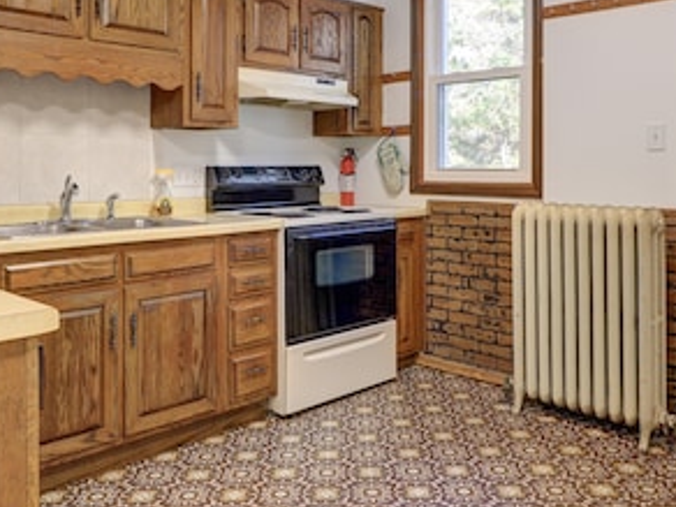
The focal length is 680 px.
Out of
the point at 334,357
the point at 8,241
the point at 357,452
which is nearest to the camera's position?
the point at 8,241

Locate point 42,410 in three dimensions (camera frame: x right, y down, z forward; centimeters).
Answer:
(-100, 52, 239)

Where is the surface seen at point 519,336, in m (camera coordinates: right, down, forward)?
(0.83, 0.37, 3.20)

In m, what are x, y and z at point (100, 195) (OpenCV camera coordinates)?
(-1.07, -0.27, 3.07)

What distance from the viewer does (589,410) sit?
9.94 feet

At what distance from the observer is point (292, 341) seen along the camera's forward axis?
3.13 meters

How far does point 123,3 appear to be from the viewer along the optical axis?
2776 mm

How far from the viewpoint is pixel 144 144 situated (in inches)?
126

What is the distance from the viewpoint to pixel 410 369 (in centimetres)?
384

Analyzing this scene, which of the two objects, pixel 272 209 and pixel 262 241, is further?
pixel 272 209

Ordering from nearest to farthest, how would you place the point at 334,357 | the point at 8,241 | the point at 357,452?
the point at 8,241, the point at 357,452, the point at 334,357

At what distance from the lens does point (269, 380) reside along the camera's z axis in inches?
122

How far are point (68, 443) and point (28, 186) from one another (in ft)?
3.51

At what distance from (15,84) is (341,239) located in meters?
1.58

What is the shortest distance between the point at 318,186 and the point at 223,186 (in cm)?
68

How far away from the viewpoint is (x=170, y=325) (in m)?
2.74

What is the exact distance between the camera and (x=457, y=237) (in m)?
3.70

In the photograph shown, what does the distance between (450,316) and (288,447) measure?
4.32 feet

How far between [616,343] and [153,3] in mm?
2439

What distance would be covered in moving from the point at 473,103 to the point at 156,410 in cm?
221

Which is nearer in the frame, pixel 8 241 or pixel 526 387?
pixel 8 241

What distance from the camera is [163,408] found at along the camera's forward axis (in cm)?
274

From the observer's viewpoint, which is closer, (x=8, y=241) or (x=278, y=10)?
(x=8, y=241)
